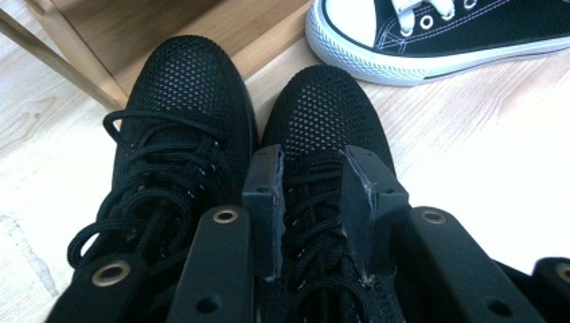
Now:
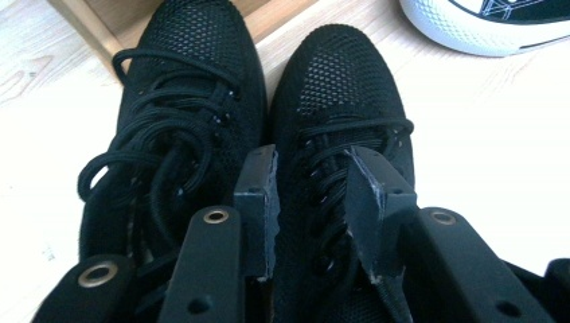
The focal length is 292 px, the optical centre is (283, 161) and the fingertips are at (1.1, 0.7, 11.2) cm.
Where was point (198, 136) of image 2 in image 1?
[183, 192]
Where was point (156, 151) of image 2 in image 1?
[142, 213]
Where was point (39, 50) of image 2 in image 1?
[43, 92]
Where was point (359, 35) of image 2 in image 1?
[343, 76]
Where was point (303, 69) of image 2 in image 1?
[288, 112]
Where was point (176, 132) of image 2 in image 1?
[162, 190]
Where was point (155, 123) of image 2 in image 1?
[142, 182]
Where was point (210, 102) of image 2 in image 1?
[195, 157]
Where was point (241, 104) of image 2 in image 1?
[227, 151]
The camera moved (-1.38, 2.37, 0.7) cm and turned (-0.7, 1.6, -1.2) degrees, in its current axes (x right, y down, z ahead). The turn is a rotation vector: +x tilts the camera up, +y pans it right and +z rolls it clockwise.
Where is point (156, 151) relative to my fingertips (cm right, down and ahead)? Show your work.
Same point in image 1: (142, 213)
Lens distortion: small
Corrected for the turn = (142, 213) rotated by (0.7, -1.6, 1.2) degrees = (131, 207)
Disparity in y = 207 − 151 = 56 px
Pixels from centre = 207 − 161 = 46 px
Depth = (focal length × move down − pixels from centre × move ahead) / disparity = (292 × 2.37 − 46 × 0.7) / 56 = (692.04 − 32.2) / 56 = 659.84 / 56 = 11.8 cm
Right of the camera = (x − centre x) × depth / focal length = (156 − 283) × 11.8 / 292 = -5.1 cm
Down from the camera = (y − centre y) × depth / focal length = (151 − 161) × 11.8 / 292 = -0.4 cm
Offset = (right, down, depth) − fingertips = (-5.1, -0.4, 11.8) − (1.1, 0.7, 11.2) = (-6.2, -1.1, 0.6) cm
Between the fingers? no
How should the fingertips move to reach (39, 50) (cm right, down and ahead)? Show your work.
Same point in image 1: (43, 92)
Lens distortion: small
Corrected for the turn = (43, 92) rotated by (0.7, -1.6, 1.2) degrees = (30, 81)
Disparity in y = 81 − 50 = 31 px
Pixels from centre = 81 − 161 = -80 px
Depth = (focal length × move down − pixels from centre × move ahead) / disparity = (292 × 2.37 − (-80) × 0.7) / 31 = (692.04 − (-56)) / 31 = 748.04 / 31 = 24.1 cm
Right of the camera ≈ -20.4 cm
Down from the camera ≈ -9.2 cm
Offset = (right, down, depth) − fingertips = (-20.4, -9.2, 24.1) − (1.1, 0.7, 11.2) = (-21.5, -9.9, 12.9) cm
Between the fingers? no
